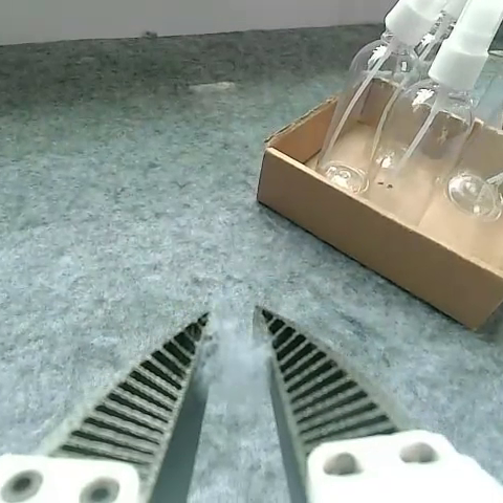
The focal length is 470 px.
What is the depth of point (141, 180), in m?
0.307
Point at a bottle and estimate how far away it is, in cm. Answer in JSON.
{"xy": [429, 121], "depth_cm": 24.6}
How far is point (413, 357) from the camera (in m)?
0.244
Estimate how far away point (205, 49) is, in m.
0.448
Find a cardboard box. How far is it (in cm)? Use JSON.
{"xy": [459, 262], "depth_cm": 24.2}
